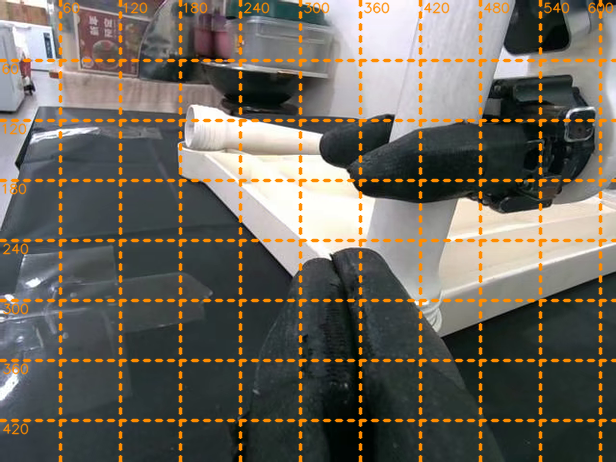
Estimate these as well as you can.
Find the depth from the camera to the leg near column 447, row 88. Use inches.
I'd say 5.9 inches.
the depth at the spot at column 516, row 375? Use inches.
Approximately 9.3 inches.
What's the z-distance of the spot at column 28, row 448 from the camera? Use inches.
6.3 inches, roughly.
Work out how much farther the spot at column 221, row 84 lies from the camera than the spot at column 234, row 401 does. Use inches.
Something like 38.2 inches.
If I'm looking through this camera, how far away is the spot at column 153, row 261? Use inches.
The camera is 11.5 inches from the spot at column 153, row 261.
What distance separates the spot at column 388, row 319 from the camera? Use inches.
Roughly 2.6 inches.
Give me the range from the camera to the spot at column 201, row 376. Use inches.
The spot at column 201, row 376 sits about 8.0 inches away.
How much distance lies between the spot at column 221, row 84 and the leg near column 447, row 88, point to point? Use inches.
~44.6 inches
